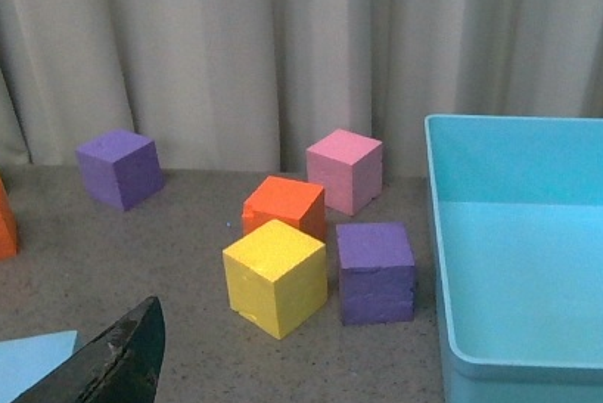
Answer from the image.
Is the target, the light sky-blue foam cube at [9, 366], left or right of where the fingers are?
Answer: Left
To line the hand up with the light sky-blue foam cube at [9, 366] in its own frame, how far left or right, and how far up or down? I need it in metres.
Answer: 0.224 m to the left and 0.220 m down
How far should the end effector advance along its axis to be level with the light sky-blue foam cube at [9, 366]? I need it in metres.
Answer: Around 0.187 m
